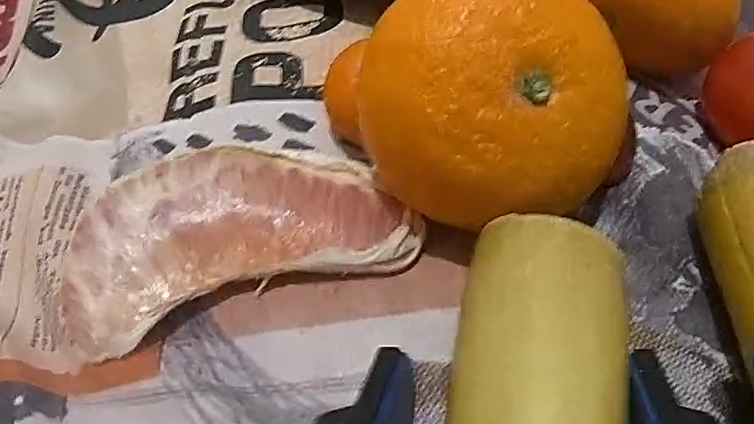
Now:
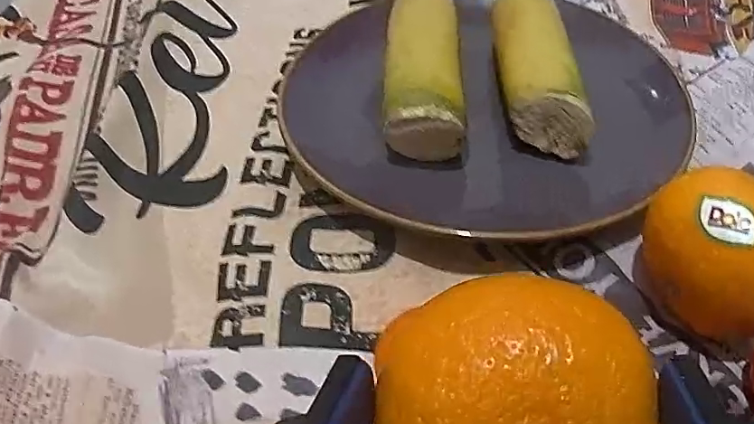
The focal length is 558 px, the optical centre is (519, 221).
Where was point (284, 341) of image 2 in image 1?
[236, 98]
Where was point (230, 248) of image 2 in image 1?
[183, 36]
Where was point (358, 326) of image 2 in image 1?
[309, 81]
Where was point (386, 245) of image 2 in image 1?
[334, 14]
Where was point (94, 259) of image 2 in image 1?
[51, 82]
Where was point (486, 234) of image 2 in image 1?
out of view
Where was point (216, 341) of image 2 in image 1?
[169, 115]
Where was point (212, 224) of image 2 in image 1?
[165, 25]
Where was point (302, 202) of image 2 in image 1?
out of view
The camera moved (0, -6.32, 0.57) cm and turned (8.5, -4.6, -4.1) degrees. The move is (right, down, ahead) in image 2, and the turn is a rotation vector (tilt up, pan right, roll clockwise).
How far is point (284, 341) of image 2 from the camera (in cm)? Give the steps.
Same point in image 1: (236, 98)
Lens distortion: too large to triangulate
Estimated depth: about 17.7 cm
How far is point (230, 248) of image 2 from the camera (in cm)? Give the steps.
Same point in image 1: (183, 36)
Lens distortion: too large to triangulate
Estimated depth: about 19.7 cm
